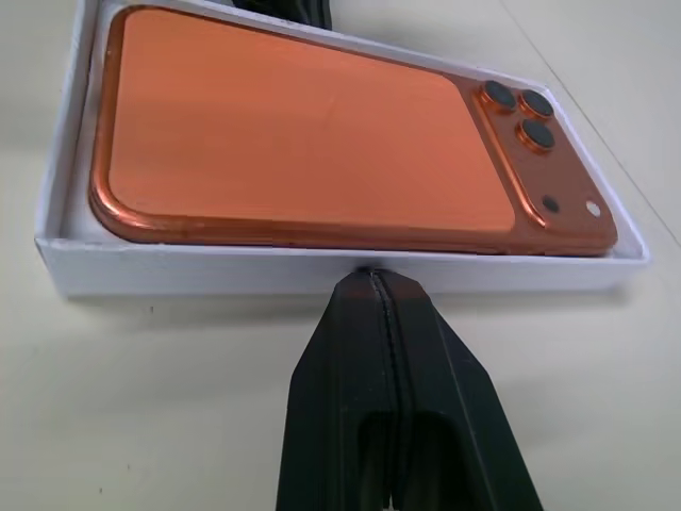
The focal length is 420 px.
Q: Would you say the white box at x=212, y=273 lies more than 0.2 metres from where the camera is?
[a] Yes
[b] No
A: b
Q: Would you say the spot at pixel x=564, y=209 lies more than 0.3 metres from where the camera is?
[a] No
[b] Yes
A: a
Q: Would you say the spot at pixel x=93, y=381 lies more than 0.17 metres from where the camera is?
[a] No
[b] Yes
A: a
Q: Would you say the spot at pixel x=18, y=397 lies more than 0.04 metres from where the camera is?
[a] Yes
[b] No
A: a
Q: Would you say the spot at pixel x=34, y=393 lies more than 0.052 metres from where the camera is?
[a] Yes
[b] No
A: a
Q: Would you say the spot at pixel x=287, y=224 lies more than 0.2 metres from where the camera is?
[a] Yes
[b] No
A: b
